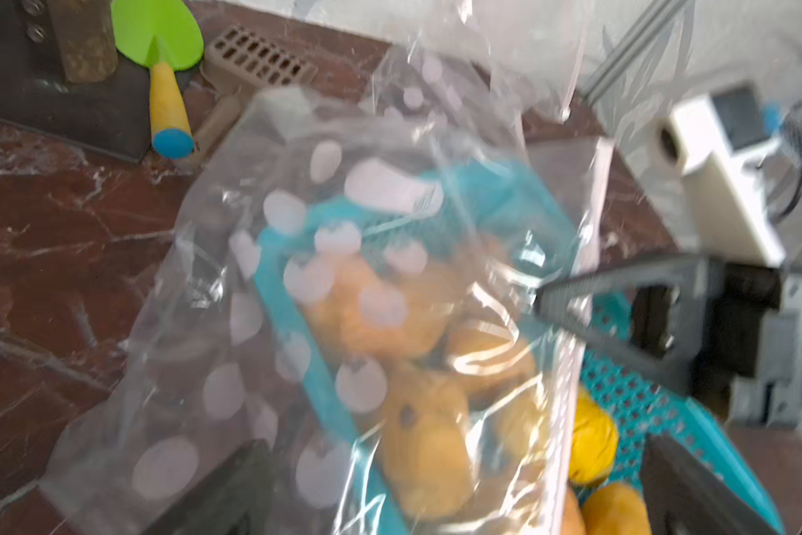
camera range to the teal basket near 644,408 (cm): 34.9
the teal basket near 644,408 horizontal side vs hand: right
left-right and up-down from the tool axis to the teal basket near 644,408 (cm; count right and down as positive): [16.0, 19.9]
